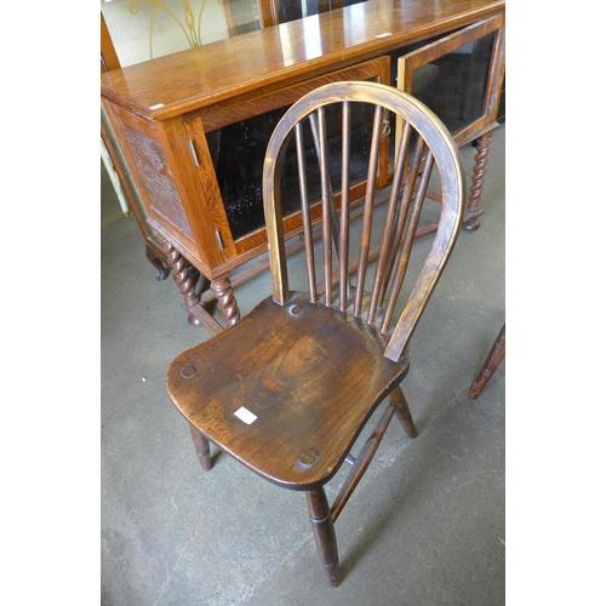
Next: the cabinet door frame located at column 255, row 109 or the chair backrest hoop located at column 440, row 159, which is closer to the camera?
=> chair backrest hoop
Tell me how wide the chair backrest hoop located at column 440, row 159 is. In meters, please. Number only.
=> 0.358
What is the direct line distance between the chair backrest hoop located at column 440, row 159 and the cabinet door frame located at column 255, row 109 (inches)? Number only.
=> 20.6
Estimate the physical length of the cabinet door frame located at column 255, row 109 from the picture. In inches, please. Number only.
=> 21.4
